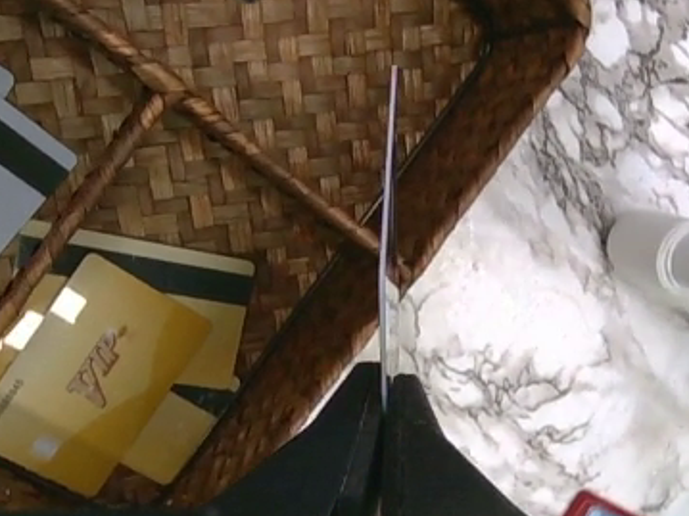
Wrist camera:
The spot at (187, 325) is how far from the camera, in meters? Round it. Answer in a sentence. The camera sees the spot at (187, 325) at a depth of 0.30 meters.
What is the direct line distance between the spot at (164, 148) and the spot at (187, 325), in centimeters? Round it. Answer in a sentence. Measured point to point, the spot at (164, 148) and the spot at (187, 325) are 7 centimeters apart.
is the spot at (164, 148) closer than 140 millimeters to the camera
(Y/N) N
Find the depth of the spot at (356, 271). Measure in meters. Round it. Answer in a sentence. The camera sees the spot at (356, 271) at a depth of 0.29 meters.
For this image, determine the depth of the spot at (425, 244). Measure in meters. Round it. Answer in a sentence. The distance between the lens and the spot at (425, 244) is 0.25 meters.
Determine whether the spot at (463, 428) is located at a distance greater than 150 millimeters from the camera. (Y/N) Y
